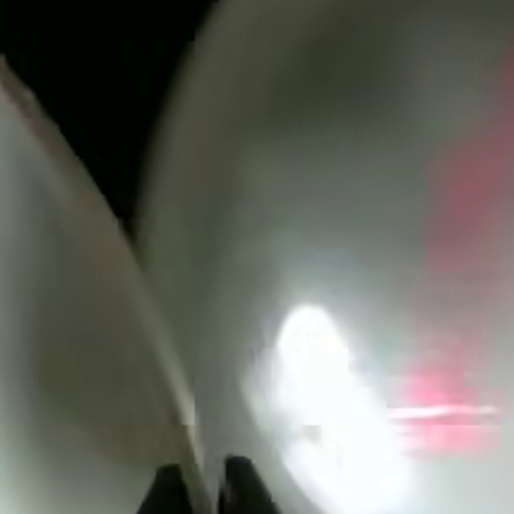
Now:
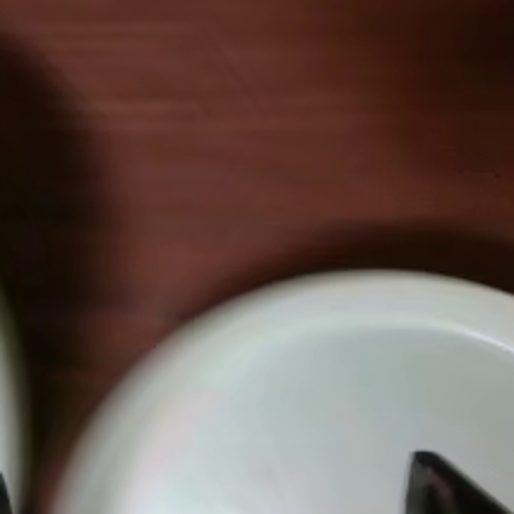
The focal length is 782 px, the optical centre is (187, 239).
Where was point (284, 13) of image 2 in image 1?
out of view
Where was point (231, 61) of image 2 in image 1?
out of view
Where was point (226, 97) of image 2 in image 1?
out of view
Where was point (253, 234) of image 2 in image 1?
out of view
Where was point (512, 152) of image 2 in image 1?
out of view
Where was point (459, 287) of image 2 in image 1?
out of view
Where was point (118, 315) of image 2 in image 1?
out of view
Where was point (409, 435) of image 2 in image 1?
out of view
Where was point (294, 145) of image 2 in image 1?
out of view
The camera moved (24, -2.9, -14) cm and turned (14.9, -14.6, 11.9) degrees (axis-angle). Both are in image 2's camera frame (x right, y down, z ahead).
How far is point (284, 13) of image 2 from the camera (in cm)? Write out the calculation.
Match in image 1: out of view, so can't triangulate
Estimated depth ≈ 23.4 cm
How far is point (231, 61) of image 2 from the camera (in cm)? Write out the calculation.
Match in image 1: out of view, so can't triangulate
Estimated depth ≈ 23.7 cm
